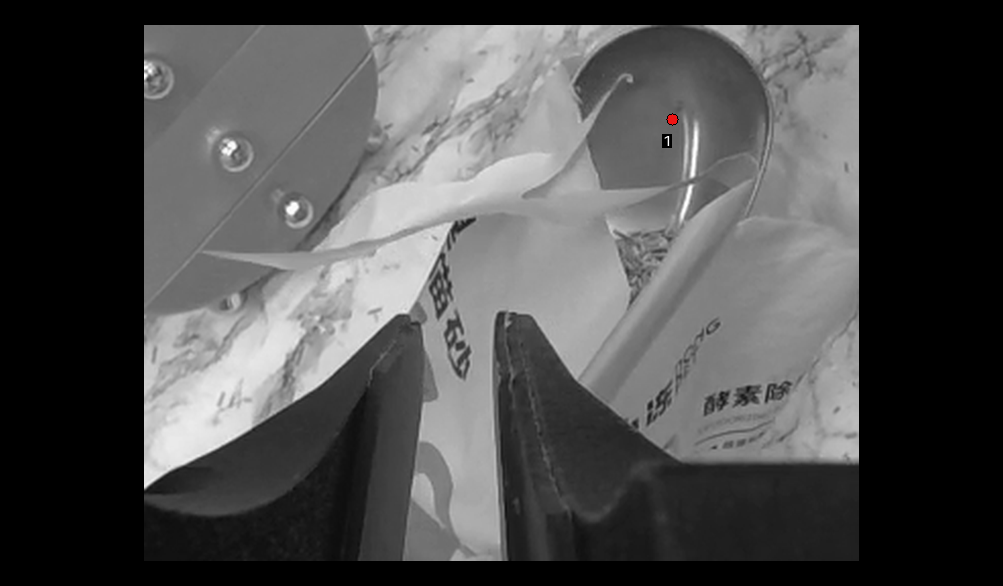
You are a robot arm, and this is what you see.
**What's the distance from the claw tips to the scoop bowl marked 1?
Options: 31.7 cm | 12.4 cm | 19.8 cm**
19.8 cm

